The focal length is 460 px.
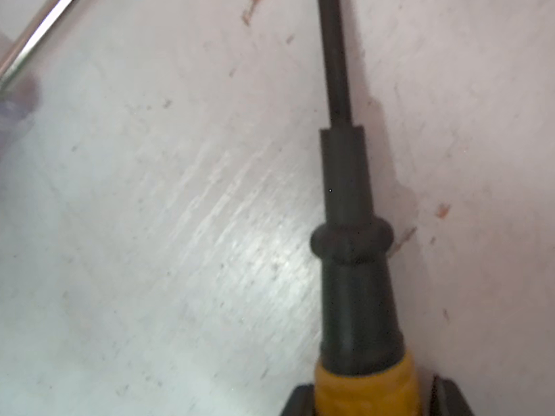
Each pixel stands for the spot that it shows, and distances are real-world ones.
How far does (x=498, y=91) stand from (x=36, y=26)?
0.101m

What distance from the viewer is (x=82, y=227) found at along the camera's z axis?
0.119 metres

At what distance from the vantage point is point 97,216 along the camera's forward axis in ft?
0.382

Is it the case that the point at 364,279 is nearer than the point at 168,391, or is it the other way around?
the point at 364,279

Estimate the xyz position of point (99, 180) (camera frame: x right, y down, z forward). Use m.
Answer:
(-0.039, -0.007, 0.114)

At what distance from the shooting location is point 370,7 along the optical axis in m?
0.084

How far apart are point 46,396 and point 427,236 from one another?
10.3cm

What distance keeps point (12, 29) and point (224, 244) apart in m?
0.067

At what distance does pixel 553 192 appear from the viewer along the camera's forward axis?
0.263 ft

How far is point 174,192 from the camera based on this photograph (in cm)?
10.8

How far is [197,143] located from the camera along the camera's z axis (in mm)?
104

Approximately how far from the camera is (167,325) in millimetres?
117

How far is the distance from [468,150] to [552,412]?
54 millimetres

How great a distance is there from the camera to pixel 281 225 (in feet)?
0.333

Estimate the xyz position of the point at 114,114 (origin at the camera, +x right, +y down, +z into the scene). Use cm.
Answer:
(-3.5, -2.0, 10.9)

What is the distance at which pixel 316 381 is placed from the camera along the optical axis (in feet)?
0.295

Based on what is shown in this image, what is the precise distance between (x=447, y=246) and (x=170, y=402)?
75 mm

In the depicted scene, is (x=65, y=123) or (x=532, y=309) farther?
(x=65, y=123)

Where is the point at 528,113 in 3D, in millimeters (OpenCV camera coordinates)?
(48, -17, 79)

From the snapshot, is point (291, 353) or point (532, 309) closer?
point (532, 309)
